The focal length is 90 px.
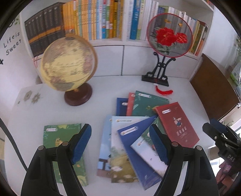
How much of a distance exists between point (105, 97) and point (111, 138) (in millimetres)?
183

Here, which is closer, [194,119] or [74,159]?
[74,159]

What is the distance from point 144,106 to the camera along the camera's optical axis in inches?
14.19

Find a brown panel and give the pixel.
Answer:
(214, 93)

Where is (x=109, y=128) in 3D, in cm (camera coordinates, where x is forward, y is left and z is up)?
(29.7, 3.4, -9.2)

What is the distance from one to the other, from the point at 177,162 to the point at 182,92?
0.520 metres

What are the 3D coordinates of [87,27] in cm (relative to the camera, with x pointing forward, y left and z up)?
(29.2, 14.1, 31.7)

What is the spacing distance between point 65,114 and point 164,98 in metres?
0.443

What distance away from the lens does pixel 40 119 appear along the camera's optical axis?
306 millimetres

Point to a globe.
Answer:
(67,66)

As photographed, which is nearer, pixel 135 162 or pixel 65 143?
pixel 65 143

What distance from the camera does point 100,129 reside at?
0.313 m

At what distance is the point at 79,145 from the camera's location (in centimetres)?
7.7

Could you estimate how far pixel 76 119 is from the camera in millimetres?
328

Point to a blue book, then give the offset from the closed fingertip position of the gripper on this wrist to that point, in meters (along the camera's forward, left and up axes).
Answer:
(137, 161), offset (0.096, -0.053, -0.143)

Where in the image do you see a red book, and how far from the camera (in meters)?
(177, 123), 0.318 meters

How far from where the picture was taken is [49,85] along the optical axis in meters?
0.226

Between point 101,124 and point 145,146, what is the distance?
0.565ft

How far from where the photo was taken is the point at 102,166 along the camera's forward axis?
230 millimetres

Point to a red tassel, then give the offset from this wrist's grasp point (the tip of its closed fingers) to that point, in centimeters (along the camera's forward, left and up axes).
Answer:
(164, 92), offset (29.4, -22.2, 7.3)

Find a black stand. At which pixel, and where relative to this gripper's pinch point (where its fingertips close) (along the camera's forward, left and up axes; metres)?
[160, 65], offset (0.262, -0.197, 0.201)

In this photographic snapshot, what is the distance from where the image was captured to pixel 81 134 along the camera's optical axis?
0.088 meters
